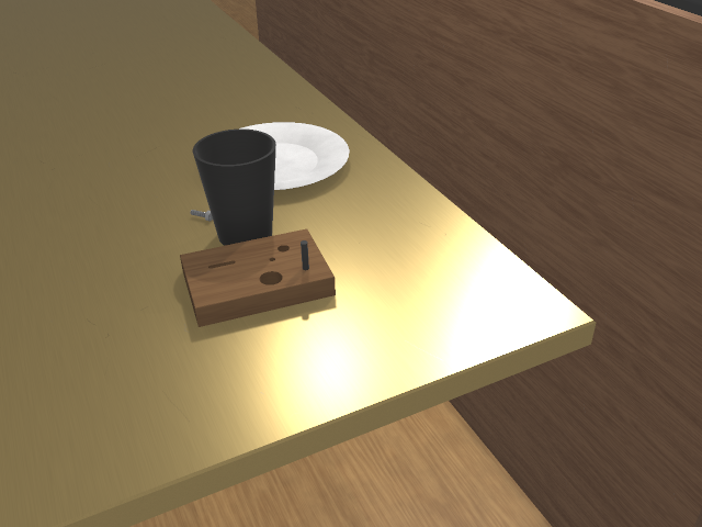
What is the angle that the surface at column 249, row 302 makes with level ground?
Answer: roughly 89°
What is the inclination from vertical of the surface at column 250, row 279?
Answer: roughly 90°
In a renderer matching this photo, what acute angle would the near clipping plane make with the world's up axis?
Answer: roughly 36°
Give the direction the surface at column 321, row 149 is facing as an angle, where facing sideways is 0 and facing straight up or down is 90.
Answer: roughly 68°
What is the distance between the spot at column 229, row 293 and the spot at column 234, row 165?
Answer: roughly 4.9 inches
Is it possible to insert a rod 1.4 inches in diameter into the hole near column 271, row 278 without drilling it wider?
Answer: no
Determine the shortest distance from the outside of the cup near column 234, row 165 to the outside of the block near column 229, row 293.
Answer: roughly 0.6 inches
